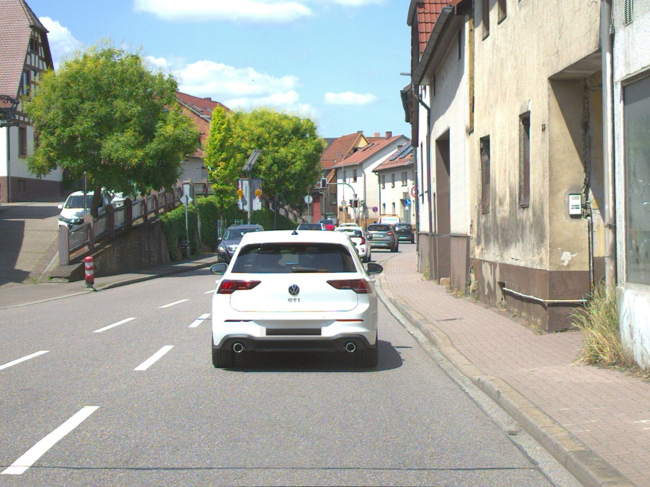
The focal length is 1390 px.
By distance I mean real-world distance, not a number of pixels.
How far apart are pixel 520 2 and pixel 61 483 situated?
13.3 meters

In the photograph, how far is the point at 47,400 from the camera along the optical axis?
11.6 metres

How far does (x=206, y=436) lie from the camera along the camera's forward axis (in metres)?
9.76

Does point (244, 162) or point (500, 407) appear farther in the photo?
point (244, 162)

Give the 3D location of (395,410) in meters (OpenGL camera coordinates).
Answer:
(0.57, -1.35, -11.29)

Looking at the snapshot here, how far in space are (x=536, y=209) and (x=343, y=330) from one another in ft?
18.0

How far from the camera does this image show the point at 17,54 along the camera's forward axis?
70.6 metres

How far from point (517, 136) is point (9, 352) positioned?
793 centimetres

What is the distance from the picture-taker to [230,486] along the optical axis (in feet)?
26.2

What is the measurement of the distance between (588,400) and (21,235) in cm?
3918

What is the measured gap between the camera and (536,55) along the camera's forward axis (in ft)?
59.9

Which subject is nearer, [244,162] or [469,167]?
[469,167]

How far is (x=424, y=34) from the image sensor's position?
134 feet

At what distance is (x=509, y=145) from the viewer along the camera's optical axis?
2056 centimetres

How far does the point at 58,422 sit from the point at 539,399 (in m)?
3.74

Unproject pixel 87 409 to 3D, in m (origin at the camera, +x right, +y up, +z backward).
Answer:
(-1.90, -1.32, -11.17)

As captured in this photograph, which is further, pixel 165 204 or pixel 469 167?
pixel 165 204

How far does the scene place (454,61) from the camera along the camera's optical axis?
30.7 metres

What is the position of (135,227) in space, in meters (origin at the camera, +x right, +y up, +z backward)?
(-6.92, 0.60, -50.91)

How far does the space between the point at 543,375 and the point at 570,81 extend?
16.5 feet

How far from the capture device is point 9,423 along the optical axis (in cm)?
1041

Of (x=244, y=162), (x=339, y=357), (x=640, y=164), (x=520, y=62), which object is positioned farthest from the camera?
(x=244, y=162)

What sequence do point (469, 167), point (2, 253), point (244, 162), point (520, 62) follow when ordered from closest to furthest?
point (520, 62), point (469, 167), point (2, 253), point (244, 162)
